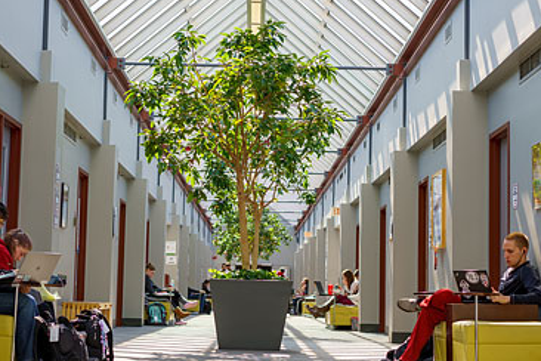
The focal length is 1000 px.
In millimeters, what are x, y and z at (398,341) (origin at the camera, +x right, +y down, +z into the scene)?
(1754, 2200, 13960)

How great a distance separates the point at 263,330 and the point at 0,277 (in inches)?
184

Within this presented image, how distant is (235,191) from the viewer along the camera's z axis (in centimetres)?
1200

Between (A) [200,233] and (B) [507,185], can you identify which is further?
(A) [200,233]

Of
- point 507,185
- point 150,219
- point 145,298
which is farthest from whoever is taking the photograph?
point 150,219

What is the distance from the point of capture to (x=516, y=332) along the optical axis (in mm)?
7241

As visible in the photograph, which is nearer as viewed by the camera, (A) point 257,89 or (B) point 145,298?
(A) point 257,89

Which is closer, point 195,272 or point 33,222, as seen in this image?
point 33,222

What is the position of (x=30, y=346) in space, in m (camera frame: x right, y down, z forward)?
(-1.59, 1.10, 6.65)

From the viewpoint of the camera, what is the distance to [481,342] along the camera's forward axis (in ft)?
23.6

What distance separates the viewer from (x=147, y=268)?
60.3 ft

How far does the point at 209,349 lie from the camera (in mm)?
10606

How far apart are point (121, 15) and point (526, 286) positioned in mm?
7261

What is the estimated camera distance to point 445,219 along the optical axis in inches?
433

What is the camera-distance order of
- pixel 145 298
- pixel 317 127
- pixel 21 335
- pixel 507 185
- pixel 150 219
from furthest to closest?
pixel 150 219
pixel 145 298
pixel 317 127
pixel 507 185
pixel 21 335

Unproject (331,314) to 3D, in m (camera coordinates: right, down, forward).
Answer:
(1.13, 2.47, 18.74)

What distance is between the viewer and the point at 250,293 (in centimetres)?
1057

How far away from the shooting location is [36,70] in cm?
987

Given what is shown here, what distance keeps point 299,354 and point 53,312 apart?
400 centimetres

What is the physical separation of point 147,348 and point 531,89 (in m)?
4.88

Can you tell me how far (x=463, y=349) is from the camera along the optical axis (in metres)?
7.34

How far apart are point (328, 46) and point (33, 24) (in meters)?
7.00

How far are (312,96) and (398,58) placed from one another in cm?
287
